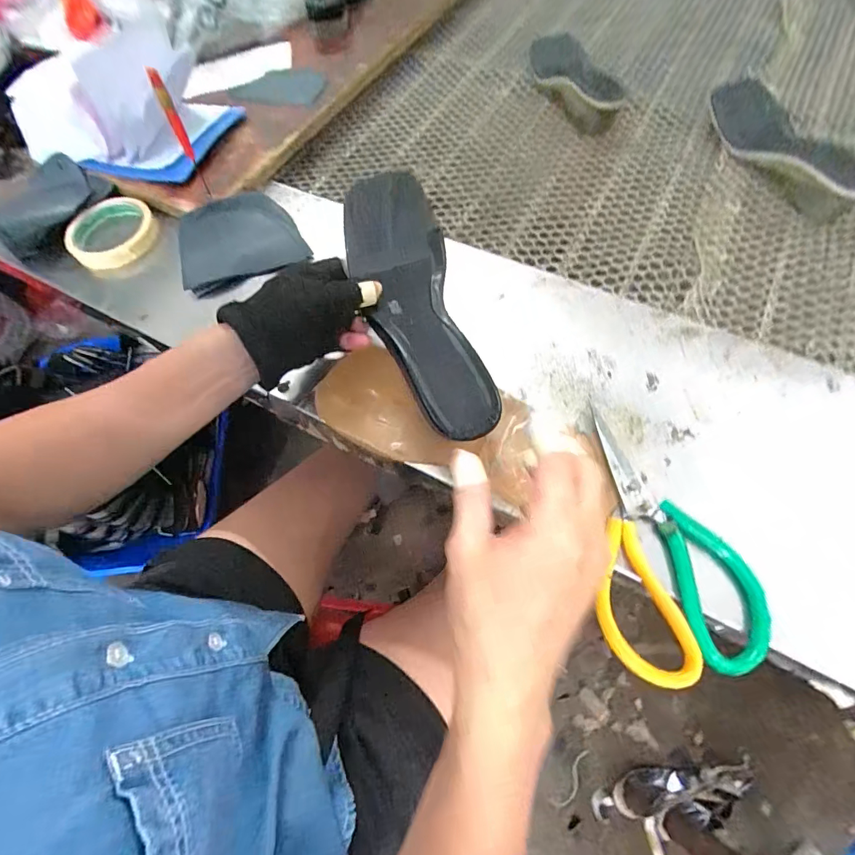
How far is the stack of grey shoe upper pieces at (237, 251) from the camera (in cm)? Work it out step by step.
Edge pixels: (183, 285), (305, 240)
Actual size ≈ 13.7 cm
Apparent size = √((305 - 183)² + (285 - 240)²) = 130 px
Focal length ≈ 440 px
Distance = focal length × actual size / apparent size = 440 × 13.7 / 130 = 46.4 cm
